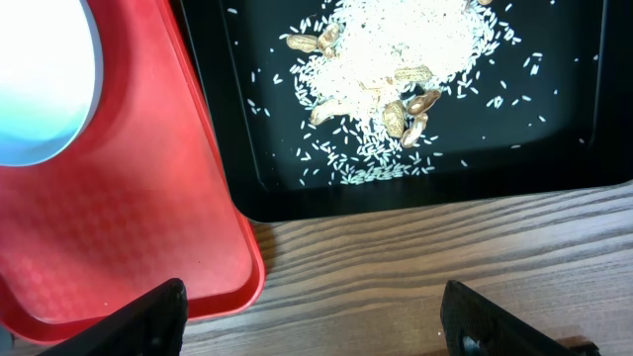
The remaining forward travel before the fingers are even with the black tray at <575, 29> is 15.6 cm.
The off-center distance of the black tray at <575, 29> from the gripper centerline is 16.8 cm right.
